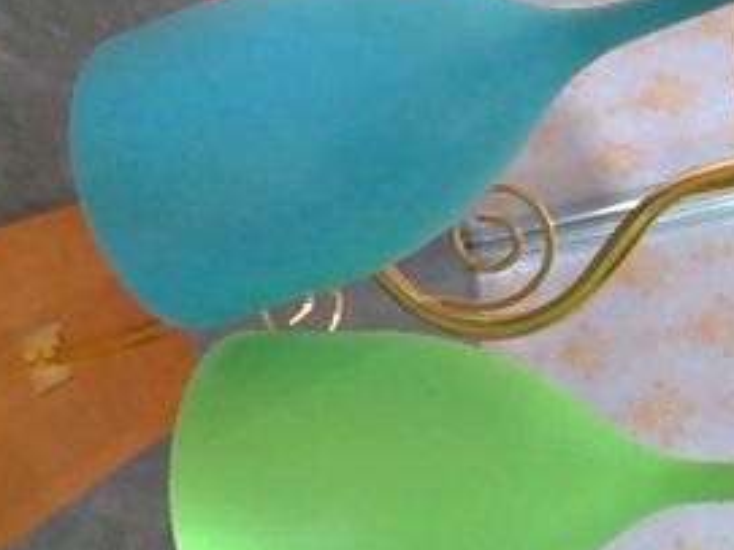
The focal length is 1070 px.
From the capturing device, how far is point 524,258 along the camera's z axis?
3.544ft

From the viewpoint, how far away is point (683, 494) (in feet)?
0.830

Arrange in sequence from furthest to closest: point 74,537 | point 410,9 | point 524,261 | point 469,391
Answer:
point 524,261 → point 74,537 → point 469,391 → point 410,9

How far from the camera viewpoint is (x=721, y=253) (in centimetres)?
99.2

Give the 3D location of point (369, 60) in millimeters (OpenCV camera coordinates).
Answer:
(0, -47, 233)

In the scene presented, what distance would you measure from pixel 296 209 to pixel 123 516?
12.33 inches

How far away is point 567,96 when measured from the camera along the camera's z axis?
915mm

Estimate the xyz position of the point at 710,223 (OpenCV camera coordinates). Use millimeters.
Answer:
(317, -48, 1007)

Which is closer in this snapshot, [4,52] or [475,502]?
[475,502]

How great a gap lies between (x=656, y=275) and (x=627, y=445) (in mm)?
780

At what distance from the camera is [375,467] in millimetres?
257

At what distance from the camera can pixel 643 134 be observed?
958 mm

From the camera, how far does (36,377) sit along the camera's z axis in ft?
1.457

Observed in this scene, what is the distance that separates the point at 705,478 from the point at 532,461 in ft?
0.130

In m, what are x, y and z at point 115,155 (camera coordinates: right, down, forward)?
(-0.059, -0.028, 0.246)

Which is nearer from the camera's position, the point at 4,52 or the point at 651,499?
the point at 651,499

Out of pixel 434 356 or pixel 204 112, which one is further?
pixel 434 356

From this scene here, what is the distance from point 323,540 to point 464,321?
0.130 m

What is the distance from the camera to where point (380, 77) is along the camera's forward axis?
0.233 metres

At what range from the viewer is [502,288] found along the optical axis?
3.534 ft

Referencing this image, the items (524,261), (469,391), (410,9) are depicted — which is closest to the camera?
(410,9)

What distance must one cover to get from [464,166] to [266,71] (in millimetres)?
49

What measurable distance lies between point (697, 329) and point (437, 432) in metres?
0.765
